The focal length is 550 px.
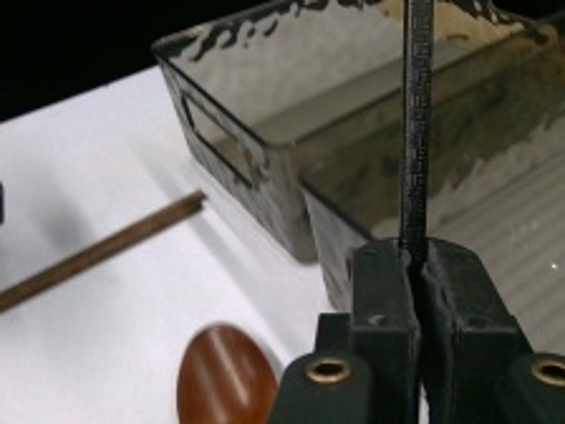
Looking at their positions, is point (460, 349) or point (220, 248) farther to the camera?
point (220, 248)

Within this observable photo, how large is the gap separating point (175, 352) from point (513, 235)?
0.18 metres

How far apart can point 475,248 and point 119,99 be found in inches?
13.14

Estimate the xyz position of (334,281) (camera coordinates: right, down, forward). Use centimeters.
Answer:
(2.3, 3.1, 24.0)

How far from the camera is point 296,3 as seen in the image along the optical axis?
0.38 m

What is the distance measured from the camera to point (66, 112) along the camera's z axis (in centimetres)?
48.2

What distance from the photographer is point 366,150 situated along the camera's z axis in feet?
0.78

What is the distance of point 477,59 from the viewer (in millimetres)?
276

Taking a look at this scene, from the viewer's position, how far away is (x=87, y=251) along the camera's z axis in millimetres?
332

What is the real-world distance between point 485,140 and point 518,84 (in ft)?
0.10

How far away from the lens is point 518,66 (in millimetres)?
260

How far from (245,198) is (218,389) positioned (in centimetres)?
12.5

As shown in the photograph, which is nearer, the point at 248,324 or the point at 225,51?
the point at 248,324

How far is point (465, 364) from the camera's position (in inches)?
2.74

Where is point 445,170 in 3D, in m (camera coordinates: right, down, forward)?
(0.082, -0.021, 0.269)

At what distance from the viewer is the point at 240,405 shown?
0.22m
